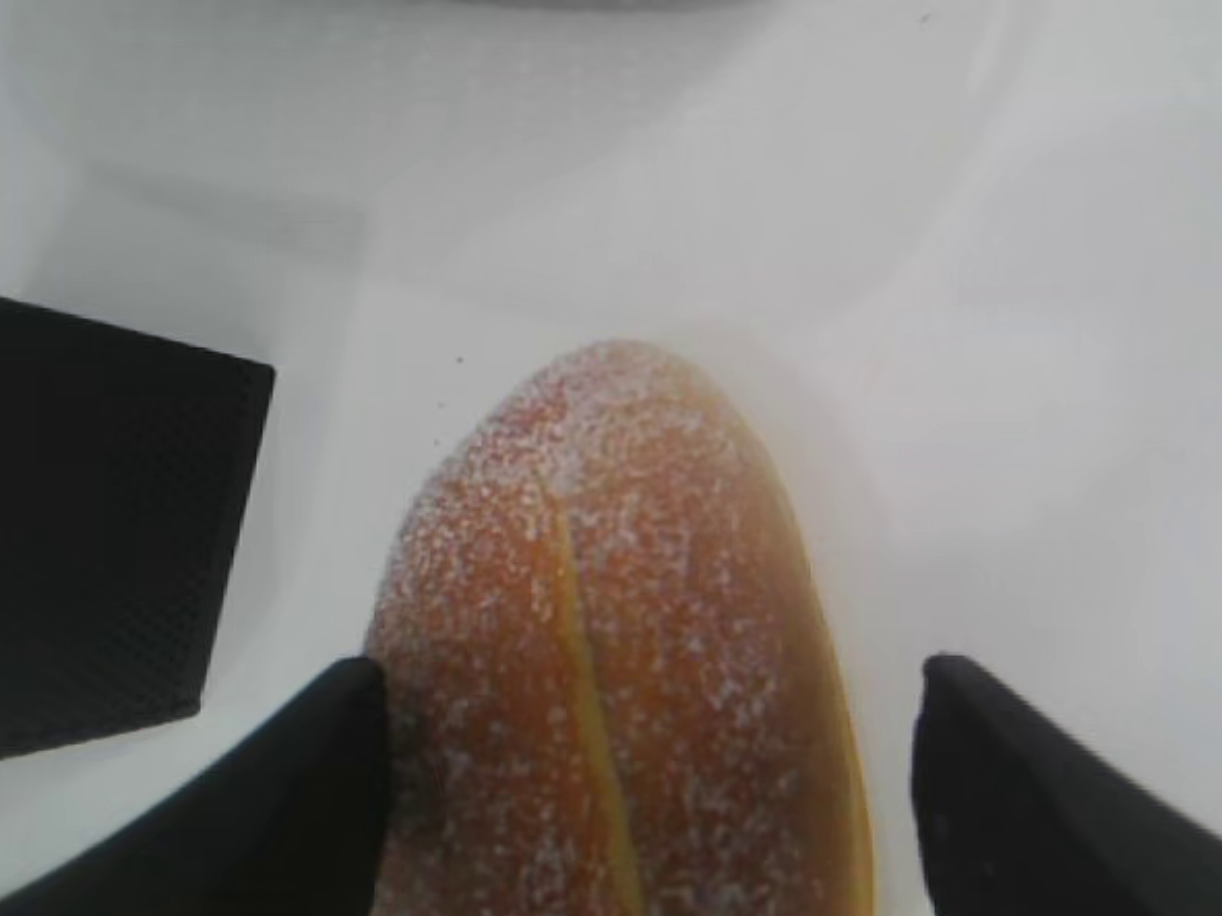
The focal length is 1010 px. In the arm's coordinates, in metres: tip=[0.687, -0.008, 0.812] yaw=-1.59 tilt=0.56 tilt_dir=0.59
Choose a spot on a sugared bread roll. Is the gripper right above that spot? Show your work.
Sugared bread roll: at (615, 724)
Spot straight below the gripper: (653, 730)
Offset right in the image ≈ 0.001 m
Offset up in the image ≈ 0.004 m
Image right, in the arm's axes = (cos(yaw), sin(yaw)) = (cos(-1.59), sin(-1.59)) = (-0.019, -1.000)
Image up, in the arm's axes = (-sin(yaw), cos(yaw)) = (1.000, -0.019)
Move = offset right * image right + offset up * image up = 0.001 * (-0.019, -1.000) + 0.004 * (1.000, -0.019) = (0.004, -0.001) m
Goal = tip + move = (0.687, -0.008) + (0.004, -0.001) = (0.691, -0.009) m
Length of the move = sqrt(0.004^2 + (-0.001)^2) = 0.004 m
Lined up (within 0.02 m)? 0.004 < 0.02, so yes
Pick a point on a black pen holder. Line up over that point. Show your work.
Black pen holder: at (75, 520)
Spot straight below the gripper: (653, 730)
Offset right in the image ≈ -0.107 m
Offset up in the image ≈ 0.026 m
Image right, in the arm's axes = (cos(yaw), sin(yaw)) = (cos(-1.59), sin(-1.59)) = (-0.019, -1.000)
Image up, in the arm's axes = (-sin(yaw), cos(yaw)) = (1.000, -0.019)
Move = offset right * image right + offset up * image up = -0.107 * (-0.019, -1.000) + 0.026 * (1.000, -0.019) = (0.028, 0.107) m
Goal = tip + move = (0.687, -0.008) + (0.028, 0.107) = (0.715, 0.099) m
Length of the move = sqrt(0.028^2 + 0.107^2) = 0.111 m
Lined up already (within 0.02 m)? 0.111 >= 0.02, so no
